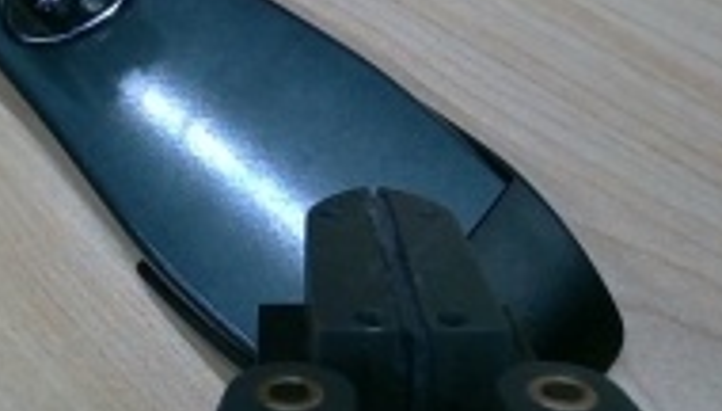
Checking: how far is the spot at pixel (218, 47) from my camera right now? 13.8 cm.
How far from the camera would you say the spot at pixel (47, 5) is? 14.2 cm.
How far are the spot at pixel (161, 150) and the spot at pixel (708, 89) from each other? 9.1 cm.
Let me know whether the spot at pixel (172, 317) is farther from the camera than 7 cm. Yes.
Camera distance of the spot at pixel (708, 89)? 14.2 cm.
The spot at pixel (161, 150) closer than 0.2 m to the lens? Yes.
